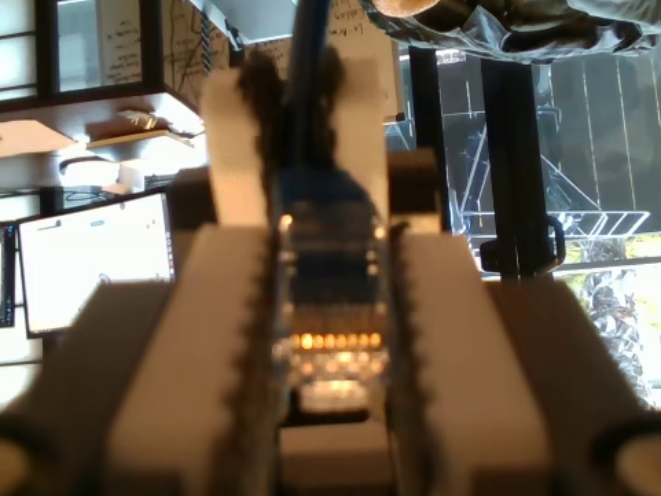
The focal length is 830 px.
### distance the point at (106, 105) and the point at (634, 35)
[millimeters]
approx 1089 millimeters

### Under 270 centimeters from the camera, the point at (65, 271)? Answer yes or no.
Yes.

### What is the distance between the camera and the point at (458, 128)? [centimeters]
Estimated at 248.8 centimeters.

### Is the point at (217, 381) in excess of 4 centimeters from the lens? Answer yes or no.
Yes.

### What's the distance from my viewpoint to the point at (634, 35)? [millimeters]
Depth: 1763 millimeters.

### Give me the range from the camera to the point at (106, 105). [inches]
That's 62.5 inches.

